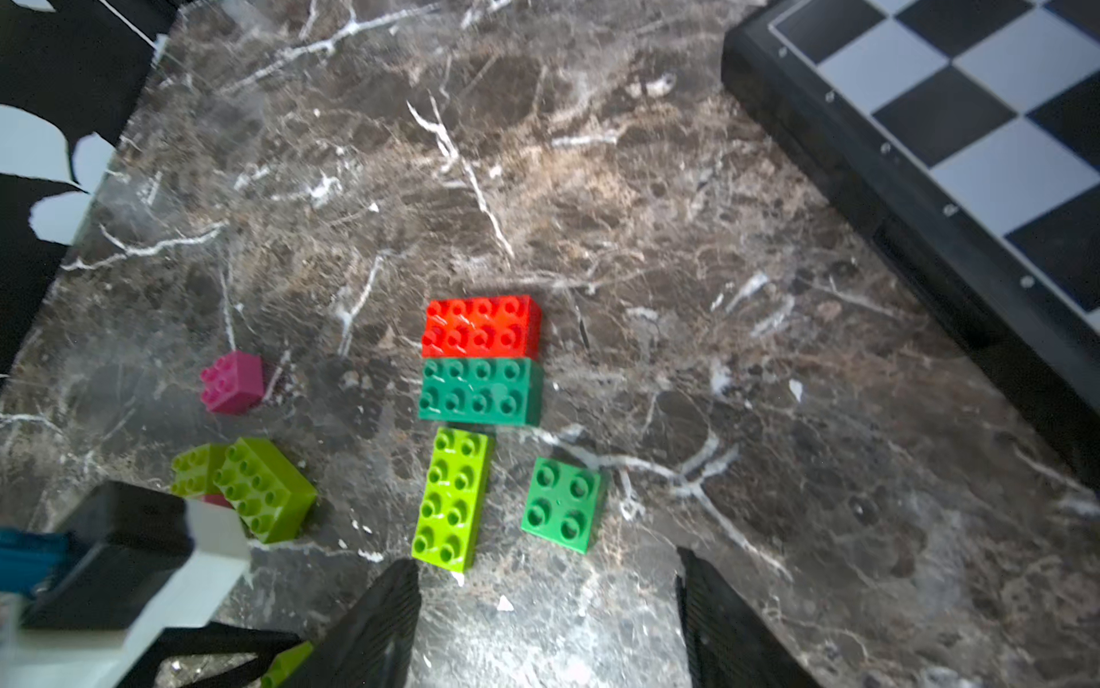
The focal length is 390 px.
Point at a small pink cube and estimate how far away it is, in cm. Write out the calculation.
Position in the image: (235, 376)
Edges: (231, 352), (233, 414)
Span in the image = sqrt((233 - 231)^2 + (414 - 352)^2) = 62 px
True span ≈ 4.2 cm
Distance from the camera = focal length * true span / span in the image = 390 * 4.2 / 62 = 26.4 cm
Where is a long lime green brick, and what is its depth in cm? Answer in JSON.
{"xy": [444, 538], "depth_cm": 19.7}
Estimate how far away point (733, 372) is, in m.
0.18
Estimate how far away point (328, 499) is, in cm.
24.1
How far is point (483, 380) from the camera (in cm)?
20.0
